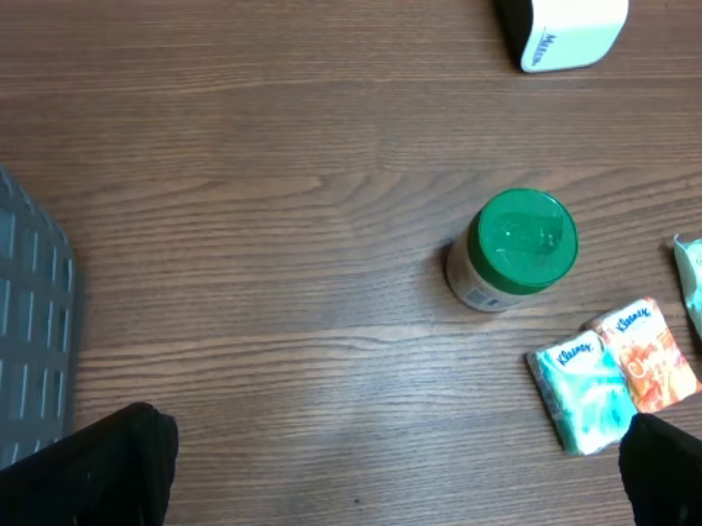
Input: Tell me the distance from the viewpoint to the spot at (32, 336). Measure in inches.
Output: 10.6 in
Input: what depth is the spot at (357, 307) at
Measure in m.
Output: 0.352 m
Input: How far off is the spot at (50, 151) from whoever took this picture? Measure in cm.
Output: 37.8 cm
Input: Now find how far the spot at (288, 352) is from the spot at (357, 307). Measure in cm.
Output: 5.9 cm
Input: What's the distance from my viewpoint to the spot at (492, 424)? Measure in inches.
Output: 13.1 in
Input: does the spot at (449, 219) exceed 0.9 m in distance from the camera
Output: no
